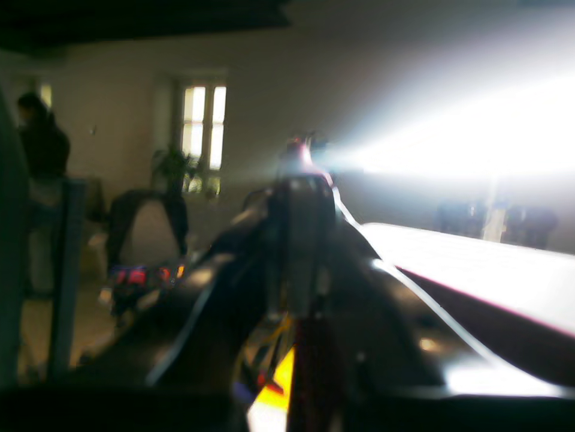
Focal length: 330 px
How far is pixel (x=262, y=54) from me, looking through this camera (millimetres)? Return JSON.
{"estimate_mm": 2727}
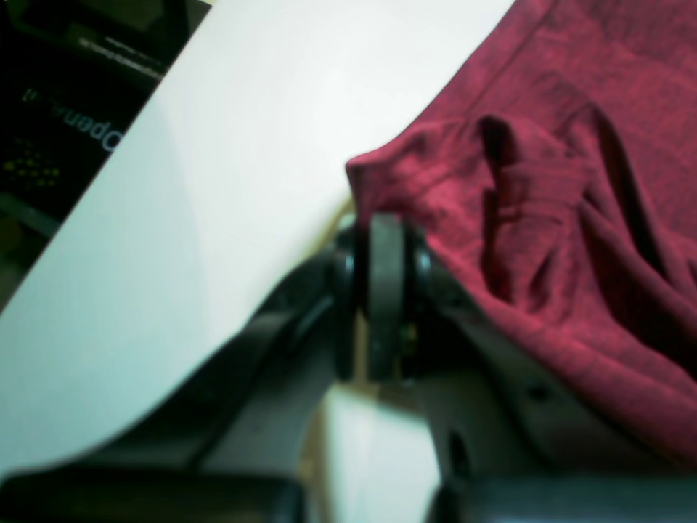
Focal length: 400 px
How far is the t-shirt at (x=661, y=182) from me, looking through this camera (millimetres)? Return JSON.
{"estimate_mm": 158}
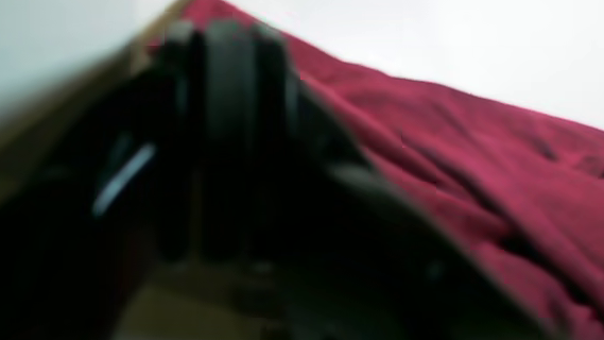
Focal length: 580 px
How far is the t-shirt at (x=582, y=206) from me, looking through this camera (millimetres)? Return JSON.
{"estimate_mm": 342}
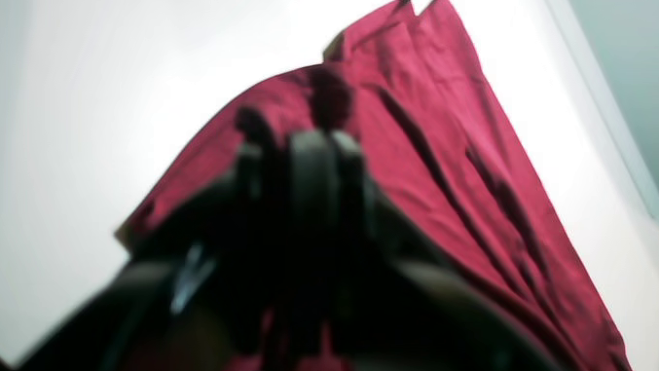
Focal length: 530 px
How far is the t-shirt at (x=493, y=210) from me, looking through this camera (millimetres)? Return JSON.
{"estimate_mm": 562}
